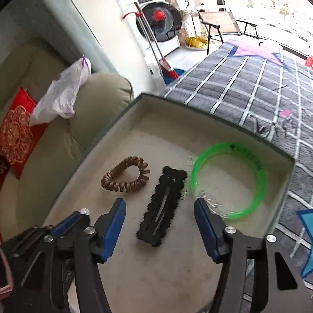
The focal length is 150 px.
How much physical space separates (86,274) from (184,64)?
1579 millimetres

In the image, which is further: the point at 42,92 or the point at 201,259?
the point at 42,92

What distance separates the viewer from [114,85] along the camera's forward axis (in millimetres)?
406

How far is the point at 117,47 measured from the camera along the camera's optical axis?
2.342 ft

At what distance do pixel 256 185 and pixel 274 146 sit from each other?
43mm

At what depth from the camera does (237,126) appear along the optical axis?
5.11 inches

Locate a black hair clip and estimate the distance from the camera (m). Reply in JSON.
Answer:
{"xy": [163, 207], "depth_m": 0.139}

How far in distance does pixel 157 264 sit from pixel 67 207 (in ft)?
0.481

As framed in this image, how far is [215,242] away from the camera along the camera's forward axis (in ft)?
0.216

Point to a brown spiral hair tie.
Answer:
(126, 178)

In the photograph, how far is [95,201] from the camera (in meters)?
0.174

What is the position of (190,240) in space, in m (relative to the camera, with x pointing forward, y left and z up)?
(0.122, -0.032, -0.079)

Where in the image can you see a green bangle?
[229,178]

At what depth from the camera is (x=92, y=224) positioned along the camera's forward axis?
6.30 inches

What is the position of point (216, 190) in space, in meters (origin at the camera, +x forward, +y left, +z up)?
(0.136, -0.059, -0.033)

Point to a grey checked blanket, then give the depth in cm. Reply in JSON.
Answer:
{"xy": [259, 91], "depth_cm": 17.9}

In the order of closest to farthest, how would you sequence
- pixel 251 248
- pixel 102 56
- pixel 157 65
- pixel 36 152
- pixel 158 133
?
pixel 251 248 < pixel 158 133 < pixel 36 152 < pixel 102 56 < pixel 157 65

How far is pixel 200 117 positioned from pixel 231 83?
0.122 meters

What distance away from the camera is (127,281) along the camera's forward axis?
11.5 centimetres

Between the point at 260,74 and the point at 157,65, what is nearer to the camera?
the point at 260,74

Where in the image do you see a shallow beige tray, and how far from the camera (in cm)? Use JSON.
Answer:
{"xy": [183, 268], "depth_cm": 10.9}

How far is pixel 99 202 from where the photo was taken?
172mm
